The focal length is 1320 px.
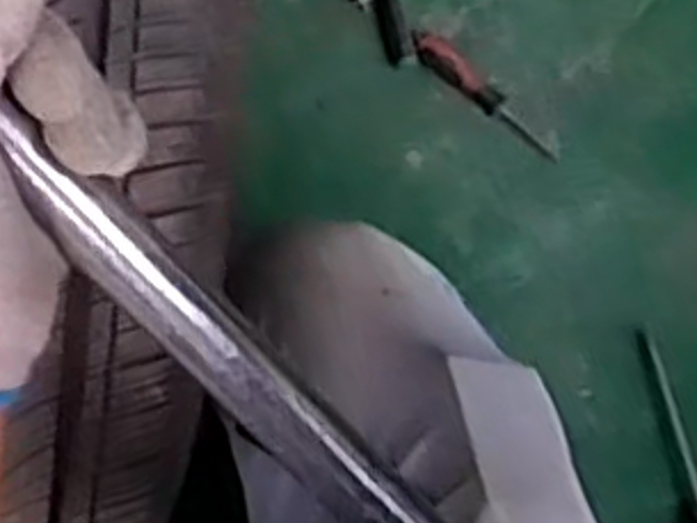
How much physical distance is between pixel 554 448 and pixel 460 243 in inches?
15.18

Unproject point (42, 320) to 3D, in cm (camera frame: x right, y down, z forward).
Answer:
(-9.2, 1.8, 39.2)

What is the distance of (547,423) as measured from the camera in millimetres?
727

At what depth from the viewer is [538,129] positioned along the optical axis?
3.678ft

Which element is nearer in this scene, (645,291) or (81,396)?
(81,396)

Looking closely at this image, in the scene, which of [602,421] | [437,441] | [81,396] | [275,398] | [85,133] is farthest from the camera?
[602,421]

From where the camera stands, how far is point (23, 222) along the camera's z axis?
1.243 ft

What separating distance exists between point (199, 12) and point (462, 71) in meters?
0.676

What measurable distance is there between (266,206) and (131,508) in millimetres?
586

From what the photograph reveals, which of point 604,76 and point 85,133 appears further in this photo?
point 604,76

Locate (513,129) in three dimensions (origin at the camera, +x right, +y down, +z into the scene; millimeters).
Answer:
(132, -110, 1116)

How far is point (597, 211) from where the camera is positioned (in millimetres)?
1104

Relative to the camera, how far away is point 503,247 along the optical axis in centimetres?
108.5

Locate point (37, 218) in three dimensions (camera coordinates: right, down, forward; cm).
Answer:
(-9.4, -1.3, 39.1)

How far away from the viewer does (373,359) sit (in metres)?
0.722

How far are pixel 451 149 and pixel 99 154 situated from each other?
2.437ft

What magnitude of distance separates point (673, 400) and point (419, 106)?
0.987ft

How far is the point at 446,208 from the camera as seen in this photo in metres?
1.092

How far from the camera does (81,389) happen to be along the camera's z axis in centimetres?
49.1

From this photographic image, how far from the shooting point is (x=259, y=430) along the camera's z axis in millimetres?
436

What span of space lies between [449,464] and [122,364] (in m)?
0.236

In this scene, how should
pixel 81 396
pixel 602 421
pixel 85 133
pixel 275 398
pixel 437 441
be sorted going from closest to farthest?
pixel 85 133 → pixel 275 398 → pixel 81 396 → pixel 437 441 → pixel 602 421

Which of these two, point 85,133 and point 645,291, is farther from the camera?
point 645,291
